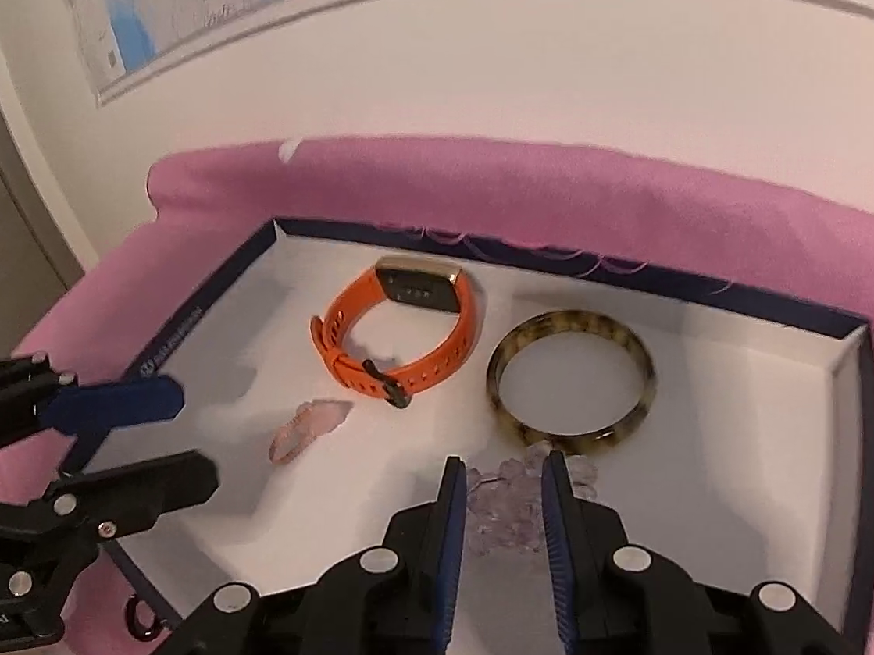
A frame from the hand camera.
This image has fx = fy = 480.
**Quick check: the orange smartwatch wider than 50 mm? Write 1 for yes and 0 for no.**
1

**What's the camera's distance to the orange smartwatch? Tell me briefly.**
The orange smartwatch has a depth from the camera of 196 mm.

